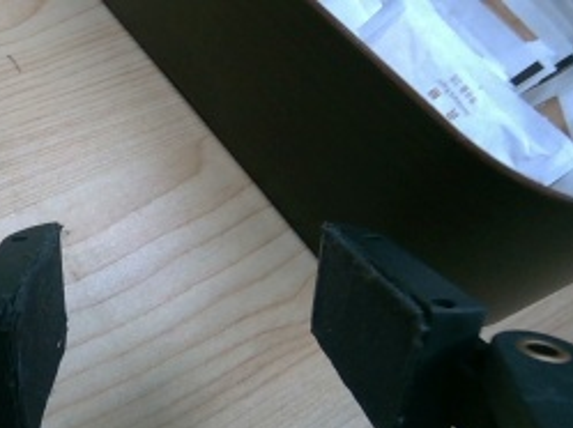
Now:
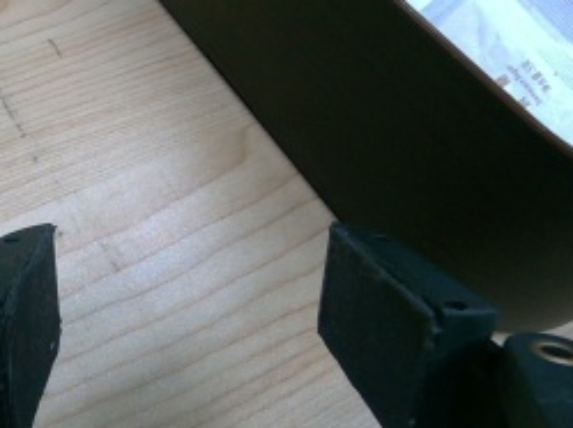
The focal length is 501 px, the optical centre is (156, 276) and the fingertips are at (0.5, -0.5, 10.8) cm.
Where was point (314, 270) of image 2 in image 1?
[269, 274]
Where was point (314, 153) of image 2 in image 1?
[265, 162]
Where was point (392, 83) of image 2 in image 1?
[332, 97]
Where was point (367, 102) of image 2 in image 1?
[311, 115]
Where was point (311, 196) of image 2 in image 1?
[265, 204]
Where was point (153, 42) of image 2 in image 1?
[110, 58]
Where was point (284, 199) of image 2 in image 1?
[239, 207]
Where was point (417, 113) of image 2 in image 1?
[355, 125]
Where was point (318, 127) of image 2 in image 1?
[268, 138]
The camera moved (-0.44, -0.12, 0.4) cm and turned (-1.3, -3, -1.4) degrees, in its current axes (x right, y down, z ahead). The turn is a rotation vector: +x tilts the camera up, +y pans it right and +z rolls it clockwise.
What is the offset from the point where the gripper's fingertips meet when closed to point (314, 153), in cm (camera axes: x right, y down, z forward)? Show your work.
Same point in image 1: (265, 162)
Lens distortion: small
Without the rotation = (265, 162) rotated by (1.3, 3, 1.4) degrees = (296, 151)
Parallax in x = 296 − 314 = -18 px
Pixels from centre = 296 − 156 = 140 px
Depth = (focal length × move right − pixels from centre × move ahead) ÷ parallax = (501 × (-0.44) − 140 × 0.4) ÷ (-18) = (-220.44 − 56) ÷ (-18) = -276.44 ÷ (-18) = 15.4 cm
Right of the camera = (x − centre x) × depth ÷ focal length = (314 − 156) × 15.4 ÷ 501 = 4.9 cm
Down from the camera = (y − centre y) × depth ÷ focal length = (153 − 276) × 15.4 ÷ 501 = -3.8 cm
Offset = (right, down, depth) − fingertips = (4.9, -3.8, 15.4) − (0.5, -0.5, 10.8) = (4.4, -3.3, 4.6) cm
Would the fingertips close on that exact spot? no
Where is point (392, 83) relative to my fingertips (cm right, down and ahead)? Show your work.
Same point in image 1: (332, 97)
Lens distortion: small
Without the rotation = (332, 97) rotated by (1.3, 3, 1.4) degrees = (368, 85)
Parallax in x = 368 − 392 = -24 px
Pixels from centre = 368 − 156 = 212 px
Depth = (focal length × move right − pixels from centre × move ahead) ÷ parallax = (501 × (-0.44) − 212 × 0.4) ÷ (-24) = (-220.44 − 84.8) ÷ (-24) = -305.24 ÷ (-24) = 12.7 cm
Right of the camera = (x − centre x) × depth ÷ focal length = (392 − 156) × 12.7 ÷ 501 = 6.0 cm
Down from the camera = (y − centre y) × depth ÷ focal length = (83 − 276) × 12.7 ÷ 501 = -4.9 cm
Offset = (right, down, depth) − fingertips = (6.0, -4.9, 12.7) − (0.5, -0.5, 10.8) = (5.5, -4.4, 1.9) cm
Would the fingertips close on that exact spot? no
